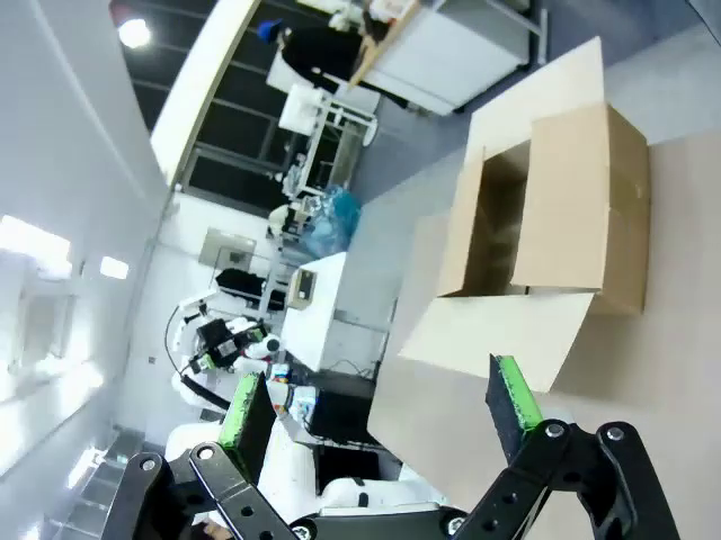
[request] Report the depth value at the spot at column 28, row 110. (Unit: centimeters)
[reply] Its depth is about 144.1 centimeters.
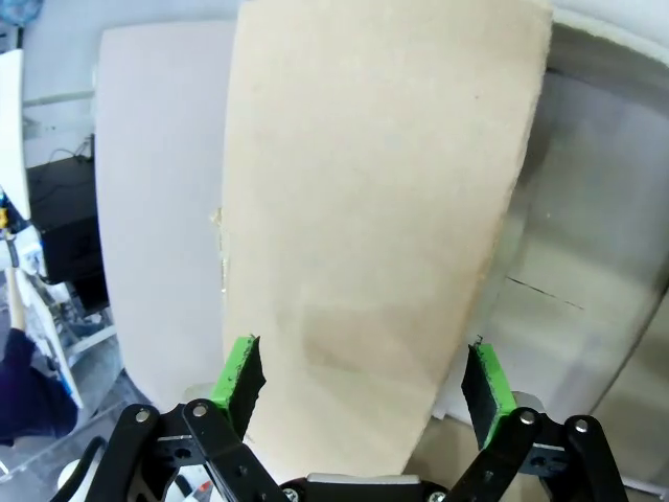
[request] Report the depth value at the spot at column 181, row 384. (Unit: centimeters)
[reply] Its depth is about 49.0 centimeters.
